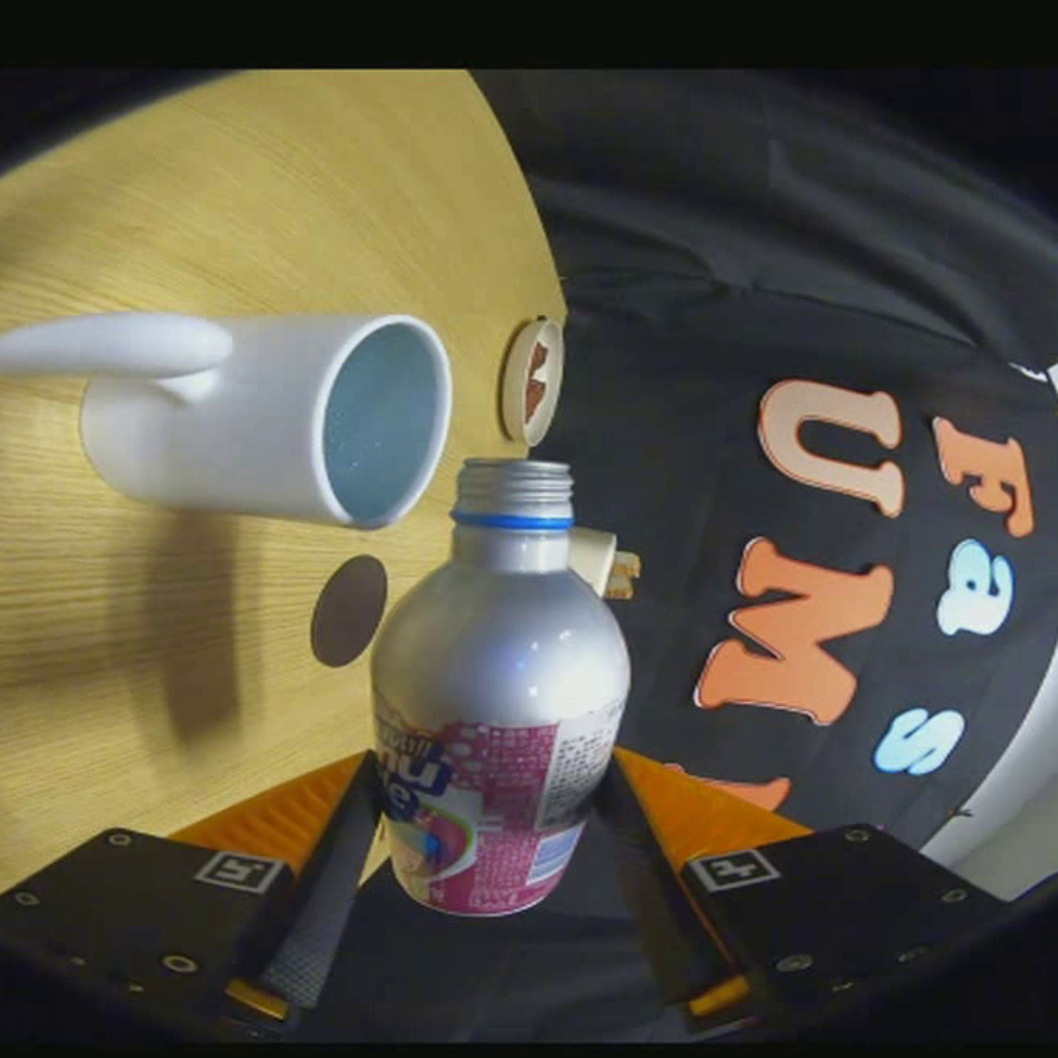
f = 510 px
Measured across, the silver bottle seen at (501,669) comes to 2.4 in.
